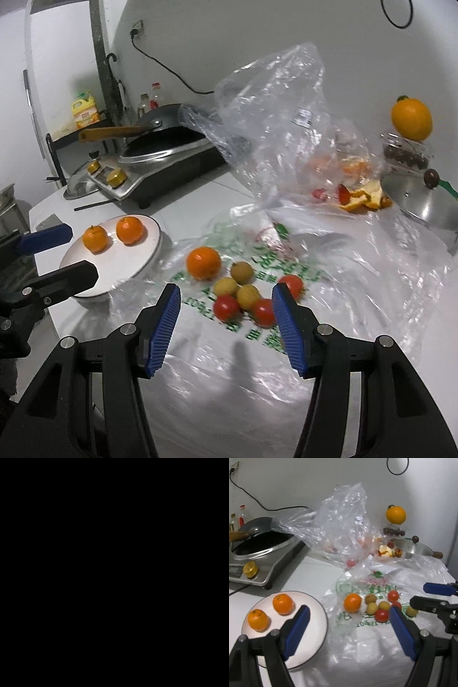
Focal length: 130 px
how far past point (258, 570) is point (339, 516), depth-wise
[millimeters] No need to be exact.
84 mm
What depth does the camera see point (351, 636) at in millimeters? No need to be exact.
205 mm
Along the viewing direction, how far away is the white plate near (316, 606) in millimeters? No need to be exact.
235 mm
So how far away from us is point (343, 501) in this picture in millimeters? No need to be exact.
335 mm
